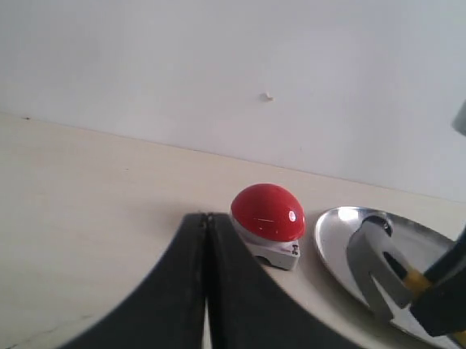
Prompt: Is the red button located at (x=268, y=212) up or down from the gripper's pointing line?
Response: Down

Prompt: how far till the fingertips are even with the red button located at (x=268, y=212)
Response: 0.286 m

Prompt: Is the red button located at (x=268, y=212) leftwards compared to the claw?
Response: No

